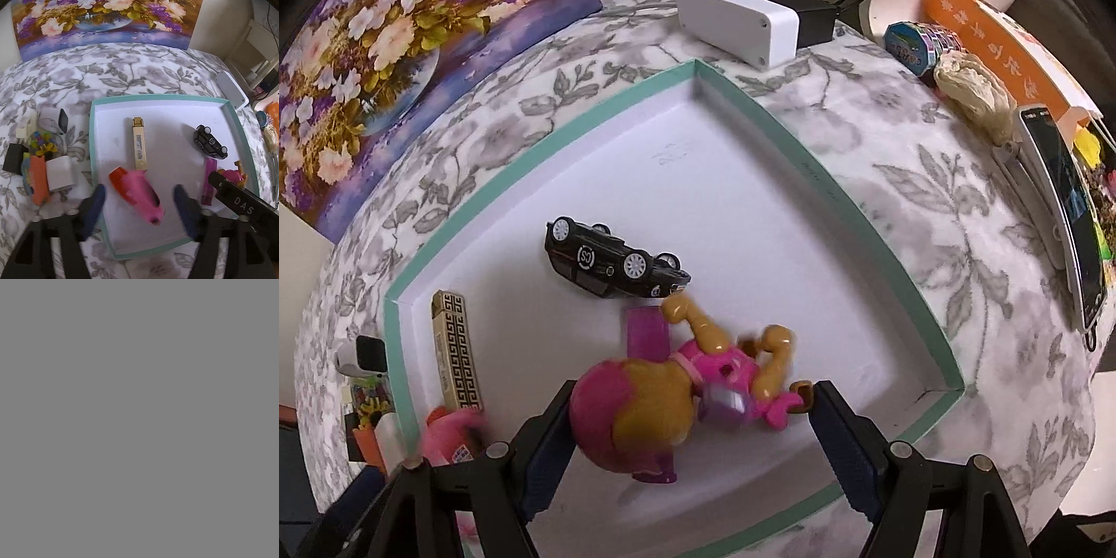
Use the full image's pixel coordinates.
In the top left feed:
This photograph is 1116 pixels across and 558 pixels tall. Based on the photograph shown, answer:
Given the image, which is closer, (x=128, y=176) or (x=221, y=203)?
(x=128, y=176)

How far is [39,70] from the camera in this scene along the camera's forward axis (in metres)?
0.252

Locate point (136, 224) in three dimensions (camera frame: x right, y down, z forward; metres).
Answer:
(-0.004, 0.118, 0.155)

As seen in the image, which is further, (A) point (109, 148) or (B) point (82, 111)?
(B) point (82, 111)

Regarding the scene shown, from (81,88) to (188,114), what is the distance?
21.8 cm

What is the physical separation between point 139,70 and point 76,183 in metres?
0.262

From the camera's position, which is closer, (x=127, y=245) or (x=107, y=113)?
(x=127, y=245)

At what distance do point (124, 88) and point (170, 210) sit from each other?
9.02 inches

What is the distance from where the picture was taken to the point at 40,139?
153mm

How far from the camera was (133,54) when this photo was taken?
0.981 feet

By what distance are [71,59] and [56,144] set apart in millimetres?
246

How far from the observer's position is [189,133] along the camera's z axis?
224 mm

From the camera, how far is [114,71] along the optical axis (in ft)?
0.859

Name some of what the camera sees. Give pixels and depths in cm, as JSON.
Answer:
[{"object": "pink watch", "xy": [142, 195], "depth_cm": 13.9}, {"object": "dog", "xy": [230, 176], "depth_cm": 14.6}]

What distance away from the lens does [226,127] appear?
0.247 metres

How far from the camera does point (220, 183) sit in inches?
5.14

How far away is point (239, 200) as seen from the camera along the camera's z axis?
82mm

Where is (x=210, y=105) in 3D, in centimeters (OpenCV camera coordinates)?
(15.5, -7.9, 25.4)
